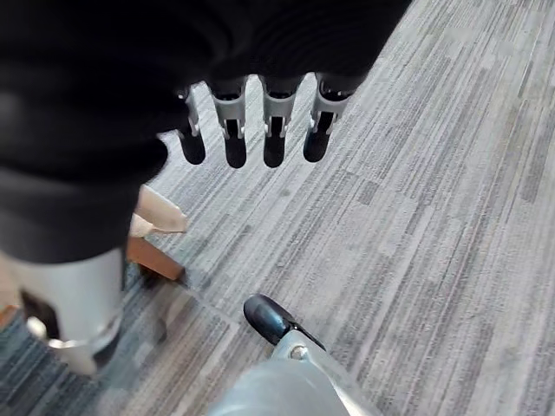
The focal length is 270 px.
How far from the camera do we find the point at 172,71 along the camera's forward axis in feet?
0.238

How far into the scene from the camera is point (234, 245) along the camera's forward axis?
0.646m

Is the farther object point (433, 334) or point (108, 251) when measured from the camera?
point (433, 334)

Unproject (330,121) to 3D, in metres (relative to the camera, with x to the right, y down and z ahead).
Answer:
(0.031, -0.054, 0.144)

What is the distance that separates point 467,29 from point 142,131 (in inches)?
47.46

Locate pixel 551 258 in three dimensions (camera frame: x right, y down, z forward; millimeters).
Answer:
(627, 79, 604)

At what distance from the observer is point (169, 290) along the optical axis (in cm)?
62.4

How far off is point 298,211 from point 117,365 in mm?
525

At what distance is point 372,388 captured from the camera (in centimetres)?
53.8

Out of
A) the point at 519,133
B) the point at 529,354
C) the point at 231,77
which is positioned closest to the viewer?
the point at 231,77

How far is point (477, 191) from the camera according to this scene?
2.224ft

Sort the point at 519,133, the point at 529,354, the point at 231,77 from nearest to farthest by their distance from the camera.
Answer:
1. the point at 231,77
2. the point at 529,354
3. the point at 519,133

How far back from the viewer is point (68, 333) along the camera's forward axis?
0.408ft

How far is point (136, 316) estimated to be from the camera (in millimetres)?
609

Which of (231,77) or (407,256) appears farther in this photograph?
(407,256)

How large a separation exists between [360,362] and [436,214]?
1.283 ft

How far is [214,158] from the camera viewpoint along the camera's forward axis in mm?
734

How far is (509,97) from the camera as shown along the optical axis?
779mm

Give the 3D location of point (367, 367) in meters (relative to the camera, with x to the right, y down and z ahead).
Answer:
(0.194, 0.291, 0.552)

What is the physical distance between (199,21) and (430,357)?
0.671 metres

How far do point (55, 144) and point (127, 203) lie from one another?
3.0 cm

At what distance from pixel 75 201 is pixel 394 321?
62.8cm
